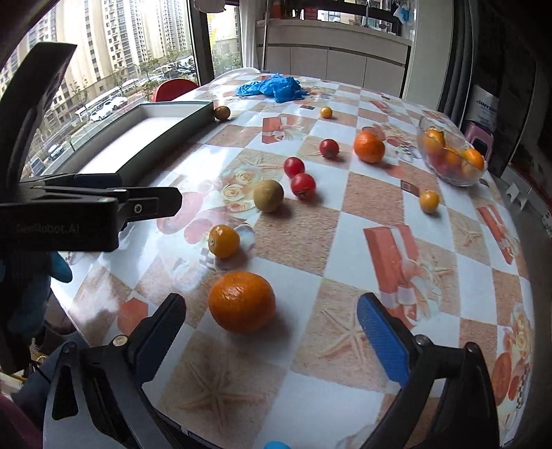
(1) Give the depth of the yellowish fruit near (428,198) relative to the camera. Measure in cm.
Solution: 16.5 centimeters
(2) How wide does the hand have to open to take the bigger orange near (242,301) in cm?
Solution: 3.5 centimeters
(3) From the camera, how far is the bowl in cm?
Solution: 19.5 centimeters
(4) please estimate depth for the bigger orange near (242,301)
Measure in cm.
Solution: 10.0 centimeters
